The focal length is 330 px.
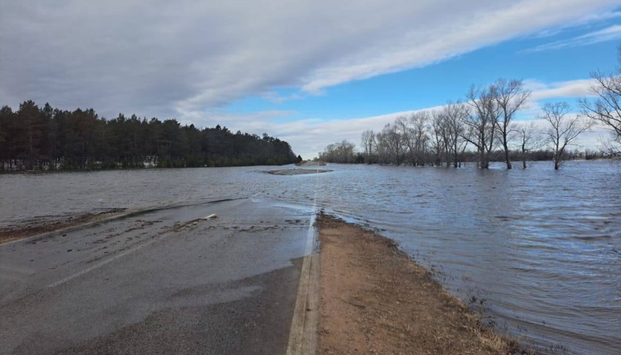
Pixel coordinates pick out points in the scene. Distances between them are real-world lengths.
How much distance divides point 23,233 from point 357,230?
32.4 ft

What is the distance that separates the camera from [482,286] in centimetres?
583

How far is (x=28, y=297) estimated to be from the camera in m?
4.79

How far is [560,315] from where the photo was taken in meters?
4.80

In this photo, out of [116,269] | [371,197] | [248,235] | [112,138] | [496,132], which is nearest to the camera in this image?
[116,269]

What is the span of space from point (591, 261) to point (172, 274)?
8.80 meters

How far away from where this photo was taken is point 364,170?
7388cm

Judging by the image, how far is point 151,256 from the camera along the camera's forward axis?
6.95 meters

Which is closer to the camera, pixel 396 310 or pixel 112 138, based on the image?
pixel 396 310

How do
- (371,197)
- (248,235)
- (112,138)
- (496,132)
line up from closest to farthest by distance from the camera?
1. (248,235)
2. (371,197)
3. (496,132)
4. (112,138)

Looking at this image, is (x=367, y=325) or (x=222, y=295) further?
(x=222, y=295)

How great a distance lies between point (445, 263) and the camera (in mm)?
7195

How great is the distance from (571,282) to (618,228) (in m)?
6.95

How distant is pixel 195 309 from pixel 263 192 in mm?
19684

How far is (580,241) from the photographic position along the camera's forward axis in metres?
9.19

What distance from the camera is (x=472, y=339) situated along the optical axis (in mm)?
3756

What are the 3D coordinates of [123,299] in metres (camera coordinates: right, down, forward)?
(-2.61, 1.71, 4.67)

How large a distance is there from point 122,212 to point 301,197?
10335 millimetres

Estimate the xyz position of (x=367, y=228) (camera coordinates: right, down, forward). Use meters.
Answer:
(1.89, 1.70, 11.02)

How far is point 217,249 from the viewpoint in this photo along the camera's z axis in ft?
25.0

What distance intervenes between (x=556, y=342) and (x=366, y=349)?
249 cm

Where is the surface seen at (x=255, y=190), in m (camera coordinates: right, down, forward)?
(-4.31, 0.99, 26.09)

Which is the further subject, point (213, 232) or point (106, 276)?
point (213, 232)
